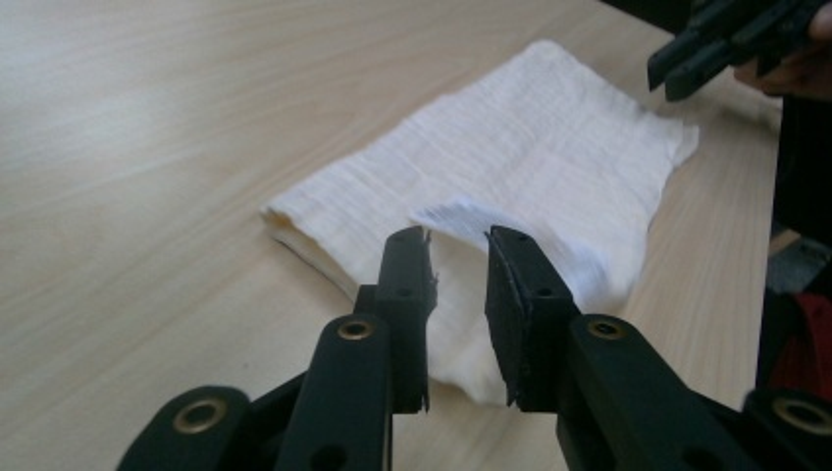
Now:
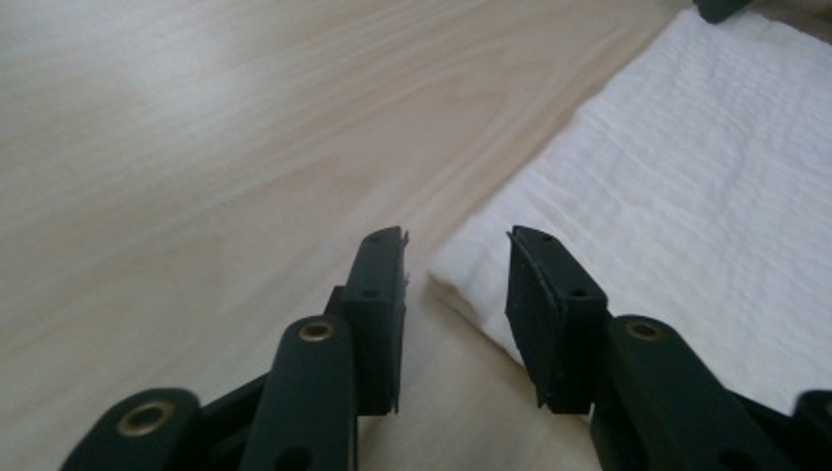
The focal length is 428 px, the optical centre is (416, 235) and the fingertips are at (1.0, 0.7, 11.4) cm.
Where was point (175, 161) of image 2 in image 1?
[70, 154]
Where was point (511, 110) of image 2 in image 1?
[353, 122]
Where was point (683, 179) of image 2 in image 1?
[471, 161]
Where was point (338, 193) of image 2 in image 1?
[206, 177]
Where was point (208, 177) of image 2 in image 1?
[99, 165]
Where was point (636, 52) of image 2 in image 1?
[460, 81]
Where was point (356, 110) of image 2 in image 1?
[230, 122]
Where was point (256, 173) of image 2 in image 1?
[140, 163]
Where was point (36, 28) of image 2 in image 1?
out of view
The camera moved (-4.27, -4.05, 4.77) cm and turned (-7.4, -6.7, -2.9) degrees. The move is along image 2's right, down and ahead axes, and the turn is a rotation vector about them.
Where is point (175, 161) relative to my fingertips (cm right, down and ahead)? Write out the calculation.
Match in image 1: (70, 154)
Lens distortion: small
Corrected for the turn = (70, 154) rotated by (7.4, 6.7, 2.9) degrees = (142, 89)
Parallax in y = 89 - 161 = -72 px
Pixels from centre = 89 - 235 = -146 px
Depth = (focal length * move down - pixels from centre * move ahead) / parallax = (428 * (-4.05) - (-146) * 4.77) / (-72) = (-1733.4 - (-696.42)) / (-72) = -1036.98 / (-72) = 14.4 cm
Right of the camera = (x - centre x) * depth / focal length = (175 - 416) * 14.4 / 428 = -8.1 cm
Down from the camera = (y - centre y) * depth / focal length = (161 - 235) * 14.4 / 428 = -2.5 cm
From the fingertips = (right, down, depth) - fingertips = (-8.1, -2.5, 14.4) - (1.0, 0.7, 11.4) = (-9.1, -3.2, 3.0) cm
Would the fingertips close on that exact spot? no
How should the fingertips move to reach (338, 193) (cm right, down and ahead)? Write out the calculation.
Match in image 1: (206, 177)
Lens distortion: small
Corrected for the turn = (206, 177) rotated by (7.4, 6.7, 2.9) degrees = (265, 114)
Parallax in y = 114 - 193 = -79 px
Pixels from centre = 114 - 235 = -121 px
Depth = (focal length * move down - pixels from centre * move ahead) / parallax = (428 * (-4.05) - (-121) * 4.77) / (-79) = (-1733.4 - (-577.17)) / (-79) = -1156.23 / (-79) = 14.6 cm
Right of the camera = (x - centre x) * depth / focal length = (338 - 416) * 14.6 / 428 = -2.7 cm
Down from the camera = (y - centre y) * depth / focal length = (193 - 235) * 14.6 / 428 = -1.4 cm
From the fingertips = (right, down, depth) - fingertips = (-2.7, -1.4, 14.6) - (1.0, 0.7, 11.4) = (-3.7, -2.1, 3.2) cm
Would the fingertips close on that exact spot? no
